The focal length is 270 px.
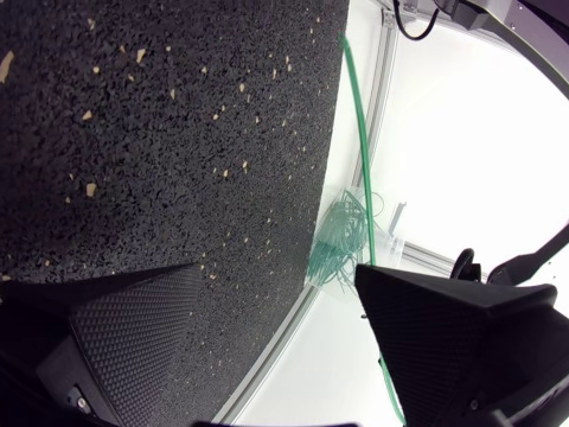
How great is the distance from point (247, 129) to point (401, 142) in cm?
64.0

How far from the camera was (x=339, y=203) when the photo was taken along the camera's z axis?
1.976ft

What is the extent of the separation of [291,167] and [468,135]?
59.6cm

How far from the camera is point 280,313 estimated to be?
0.492 meters

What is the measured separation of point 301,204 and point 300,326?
1.456 ft

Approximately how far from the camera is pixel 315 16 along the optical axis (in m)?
0.191

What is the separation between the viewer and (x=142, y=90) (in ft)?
0.301

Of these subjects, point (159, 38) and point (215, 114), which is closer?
point (159, 38)

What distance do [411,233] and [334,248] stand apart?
1.524ft

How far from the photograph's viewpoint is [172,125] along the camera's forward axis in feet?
0.379

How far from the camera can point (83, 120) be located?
7.3 centimetres

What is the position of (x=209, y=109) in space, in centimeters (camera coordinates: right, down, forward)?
(-4.1, -5.6, 13.4)

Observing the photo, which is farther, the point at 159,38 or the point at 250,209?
the point at 250,209

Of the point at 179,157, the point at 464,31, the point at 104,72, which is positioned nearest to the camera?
the point at 104,72

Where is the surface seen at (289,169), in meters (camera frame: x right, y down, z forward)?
(0.005, -0.045, 0.270)

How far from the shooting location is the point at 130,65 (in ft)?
0.265

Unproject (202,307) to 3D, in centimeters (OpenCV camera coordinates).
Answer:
(-6.8, 7.9, 20.8)

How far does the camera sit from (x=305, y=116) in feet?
0.836

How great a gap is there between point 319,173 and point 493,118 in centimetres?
54.7

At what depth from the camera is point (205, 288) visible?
7.98 inches

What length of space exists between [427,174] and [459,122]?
0.604 feet

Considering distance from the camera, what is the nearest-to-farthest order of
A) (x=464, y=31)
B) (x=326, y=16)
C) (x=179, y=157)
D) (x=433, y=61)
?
(x=179, y=157) < (x=326, y=16) < (x=464, y=31) < (x=433, y=61)

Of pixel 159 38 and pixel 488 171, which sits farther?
pixel 488 171
